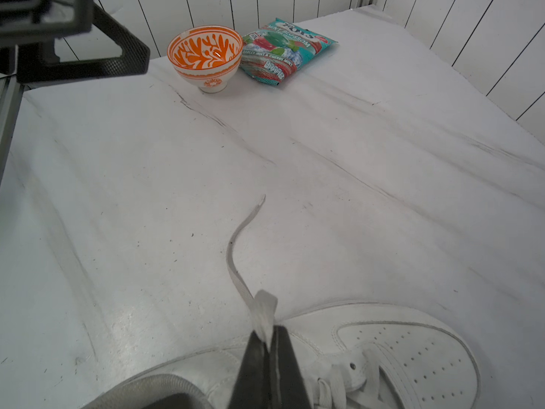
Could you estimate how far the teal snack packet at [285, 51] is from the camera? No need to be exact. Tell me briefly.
410 mm.
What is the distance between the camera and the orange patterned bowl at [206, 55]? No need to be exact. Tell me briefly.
Approximately 407 mm.
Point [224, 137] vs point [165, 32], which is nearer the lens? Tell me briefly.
point [224, 137]
